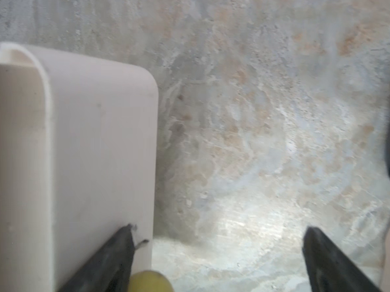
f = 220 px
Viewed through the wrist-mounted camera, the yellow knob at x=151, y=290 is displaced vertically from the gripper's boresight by 1.3 cm down.
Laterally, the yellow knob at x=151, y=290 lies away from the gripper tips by 3.0 cm left.
